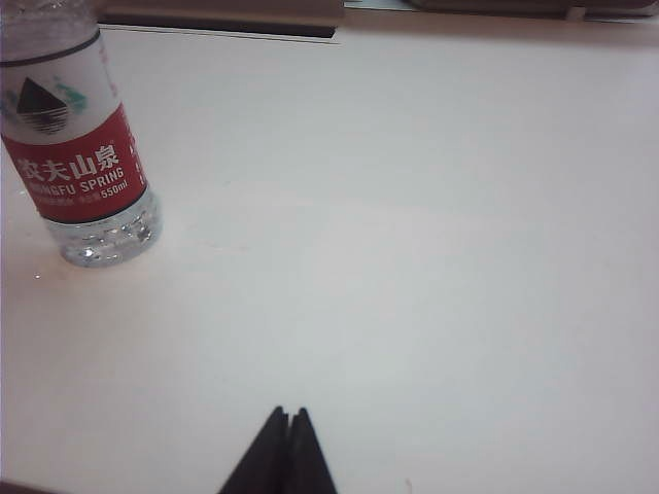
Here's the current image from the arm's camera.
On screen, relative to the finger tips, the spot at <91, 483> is lower.
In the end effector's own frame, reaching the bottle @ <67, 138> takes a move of 128 mm to the left, 5 mm up and 163 mm forward.
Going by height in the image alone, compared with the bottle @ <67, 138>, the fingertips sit lower.
